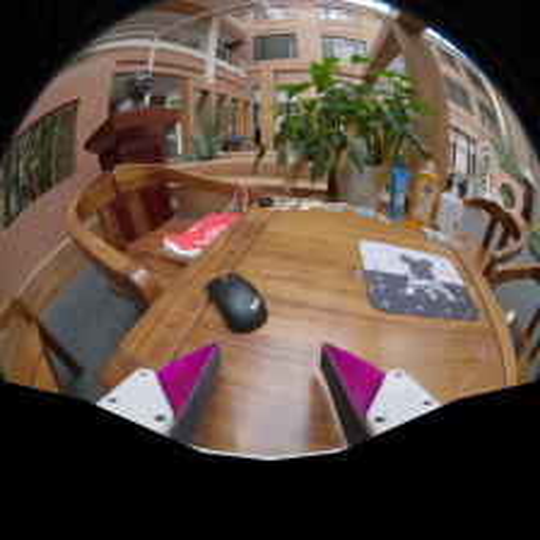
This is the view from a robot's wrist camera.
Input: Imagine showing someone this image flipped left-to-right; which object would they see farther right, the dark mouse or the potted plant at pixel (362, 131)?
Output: the dark mouse
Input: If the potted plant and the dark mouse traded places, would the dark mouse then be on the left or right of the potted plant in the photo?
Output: right
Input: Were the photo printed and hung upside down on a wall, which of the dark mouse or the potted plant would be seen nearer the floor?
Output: the potted plant
